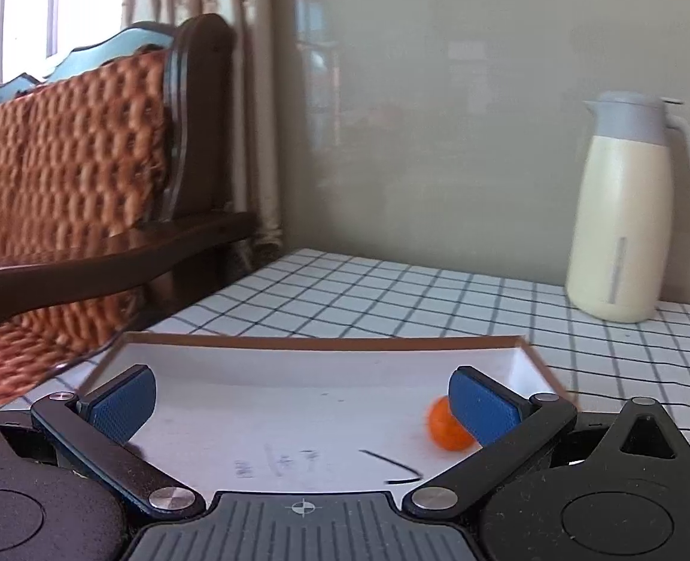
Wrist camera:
- pixel (214,421) depth from viewpoint: 0.306 m
- real distance pixel (333,340) to pixel (210,157): 0.449 m
- measured depth of pixel (374,269): 0.647 m
- nearer item, pixel (333,340) vs pixel (483,399): pixel (483,399)
- depth reading for pixel (508,9): 0.532 m
- pixel (54,140) depth (from camera): 0.710 m
- 3D distance between pixel (374,269) and pixel (483,399): 0.532 m
- pixel (210,157) z-depth: 0.665 m
